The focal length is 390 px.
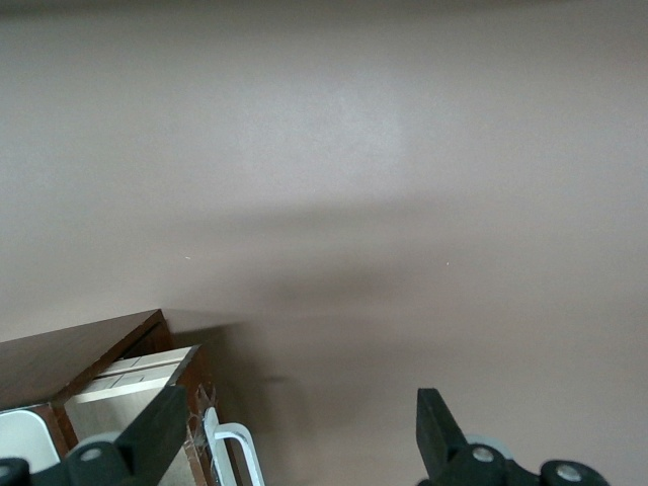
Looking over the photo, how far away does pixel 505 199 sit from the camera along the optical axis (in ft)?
1.591

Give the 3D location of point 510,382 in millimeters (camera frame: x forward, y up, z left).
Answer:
(537, -184, -252)

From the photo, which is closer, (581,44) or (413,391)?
(581,44)

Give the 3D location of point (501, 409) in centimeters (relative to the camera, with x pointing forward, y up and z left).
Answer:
(54.7, -22.5, -24.4)

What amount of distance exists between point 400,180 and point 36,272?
1.588ft

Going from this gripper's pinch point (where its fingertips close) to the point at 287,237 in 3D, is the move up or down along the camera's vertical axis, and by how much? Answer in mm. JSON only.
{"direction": "up", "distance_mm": 67}

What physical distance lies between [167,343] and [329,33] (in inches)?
16.93

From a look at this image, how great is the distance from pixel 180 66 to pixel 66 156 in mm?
181

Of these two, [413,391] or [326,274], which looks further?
[413,391]

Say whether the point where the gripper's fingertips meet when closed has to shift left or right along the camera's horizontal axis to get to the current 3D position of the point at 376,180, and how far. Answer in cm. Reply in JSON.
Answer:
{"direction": "right", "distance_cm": 7.2}

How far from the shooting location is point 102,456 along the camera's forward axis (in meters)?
0.099

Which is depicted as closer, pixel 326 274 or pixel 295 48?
pixel 295 48

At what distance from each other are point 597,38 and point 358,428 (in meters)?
0.572

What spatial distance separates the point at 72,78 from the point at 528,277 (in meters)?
0.610

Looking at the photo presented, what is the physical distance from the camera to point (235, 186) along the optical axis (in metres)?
0.484

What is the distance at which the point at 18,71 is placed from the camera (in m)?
0.458

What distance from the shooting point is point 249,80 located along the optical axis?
18.02 inches

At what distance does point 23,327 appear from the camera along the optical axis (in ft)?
1.730

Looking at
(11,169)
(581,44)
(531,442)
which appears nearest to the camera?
(581,44)

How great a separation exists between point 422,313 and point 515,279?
127 millimetres

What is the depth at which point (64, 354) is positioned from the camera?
1.368ft

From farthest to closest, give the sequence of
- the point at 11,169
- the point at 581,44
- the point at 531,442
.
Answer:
the point at 531,442 → the point at 11,169 → the point at 581,44

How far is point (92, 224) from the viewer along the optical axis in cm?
49.5

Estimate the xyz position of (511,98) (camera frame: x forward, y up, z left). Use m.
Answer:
(0.460, 0.177, -0.217)

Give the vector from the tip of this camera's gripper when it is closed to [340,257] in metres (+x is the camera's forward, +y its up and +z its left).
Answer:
(0.339, 0.041, -0.029)

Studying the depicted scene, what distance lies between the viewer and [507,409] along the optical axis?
547 mm

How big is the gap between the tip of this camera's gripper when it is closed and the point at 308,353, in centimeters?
37.8
